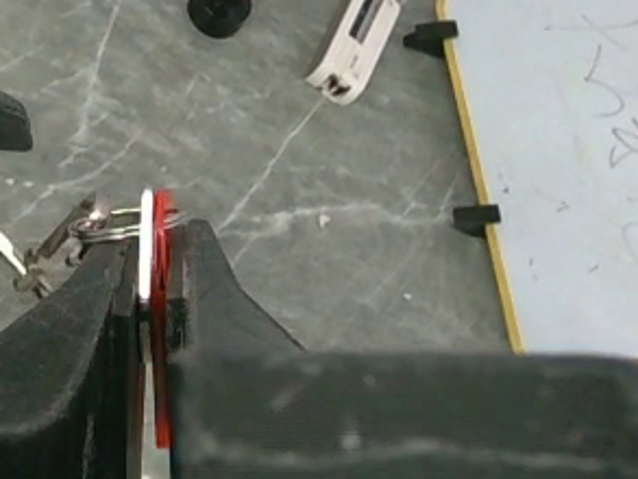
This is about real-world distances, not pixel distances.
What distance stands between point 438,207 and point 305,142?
11.3 centimetres

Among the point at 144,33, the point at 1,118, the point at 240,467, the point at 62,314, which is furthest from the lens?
the point at 144,33

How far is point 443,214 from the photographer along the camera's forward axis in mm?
636

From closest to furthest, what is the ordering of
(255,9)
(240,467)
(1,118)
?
1. (240,467)
2. (1,118)
3. (255,9)

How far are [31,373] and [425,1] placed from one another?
669 millimetres

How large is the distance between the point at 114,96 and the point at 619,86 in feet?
1.197

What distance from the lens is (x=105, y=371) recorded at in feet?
0.262

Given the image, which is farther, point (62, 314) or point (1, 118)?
point (1, 118)

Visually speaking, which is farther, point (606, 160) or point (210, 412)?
point (606, 160)

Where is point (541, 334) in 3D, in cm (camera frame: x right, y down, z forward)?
(14.4, 6.1, 60.3)

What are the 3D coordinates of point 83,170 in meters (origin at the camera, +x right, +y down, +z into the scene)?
(-0.141, -0.040, 0.500)

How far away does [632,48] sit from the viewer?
65.0cm

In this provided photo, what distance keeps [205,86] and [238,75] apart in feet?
0.093

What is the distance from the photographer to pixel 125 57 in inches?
21.19

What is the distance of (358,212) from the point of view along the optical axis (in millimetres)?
597

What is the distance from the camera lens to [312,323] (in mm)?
550

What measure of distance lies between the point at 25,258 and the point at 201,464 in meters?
0.455

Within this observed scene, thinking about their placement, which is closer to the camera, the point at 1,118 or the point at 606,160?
the point at 1,118

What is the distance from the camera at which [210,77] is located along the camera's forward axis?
22.36 inches

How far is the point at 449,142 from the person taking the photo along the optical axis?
0.663m

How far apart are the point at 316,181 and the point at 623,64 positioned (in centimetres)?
24.8

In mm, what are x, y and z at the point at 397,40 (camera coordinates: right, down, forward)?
(60, -155, 668)

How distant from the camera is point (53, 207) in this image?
483 mm
